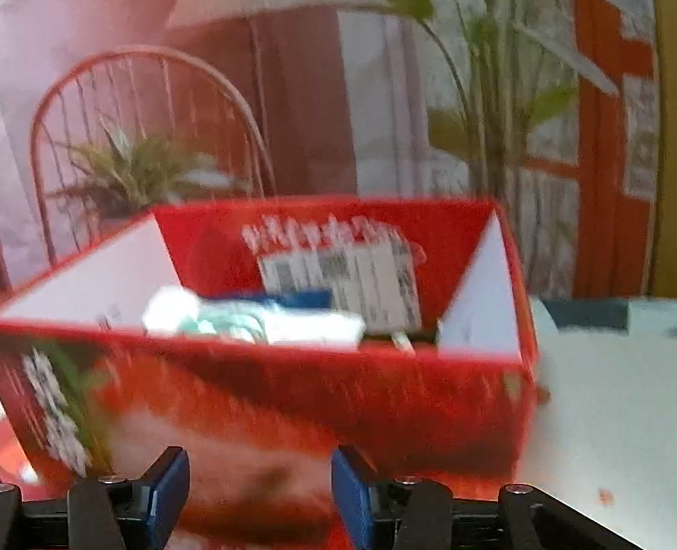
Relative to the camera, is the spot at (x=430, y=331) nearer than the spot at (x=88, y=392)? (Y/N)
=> N.
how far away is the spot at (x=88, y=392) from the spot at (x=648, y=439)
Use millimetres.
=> 359
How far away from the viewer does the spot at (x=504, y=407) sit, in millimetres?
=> 178
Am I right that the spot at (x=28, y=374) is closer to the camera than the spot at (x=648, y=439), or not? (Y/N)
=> Y.
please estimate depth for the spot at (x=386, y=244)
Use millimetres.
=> 403
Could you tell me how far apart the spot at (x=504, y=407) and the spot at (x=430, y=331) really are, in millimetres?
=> 241
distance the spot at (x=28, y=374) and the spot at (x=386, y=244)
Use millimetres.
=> 274
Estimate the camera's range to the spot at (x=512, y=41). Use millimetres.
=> 529
